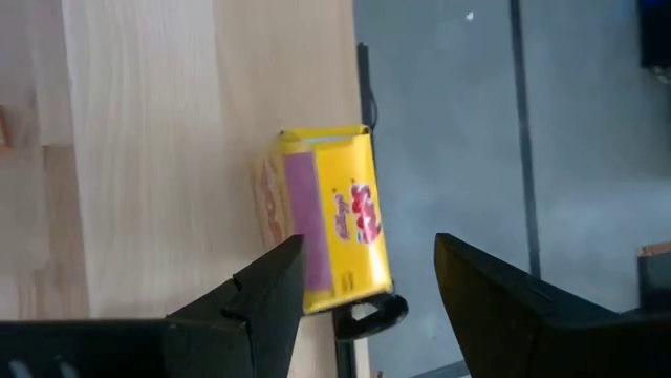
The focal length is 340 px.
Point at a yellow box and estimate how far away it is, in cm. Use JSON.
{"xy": [316, 188], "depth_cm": 13.4}
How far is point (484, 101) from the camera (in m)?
1.618
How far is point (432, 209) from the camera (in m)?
1.502
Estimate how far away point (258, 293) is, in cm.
6.7
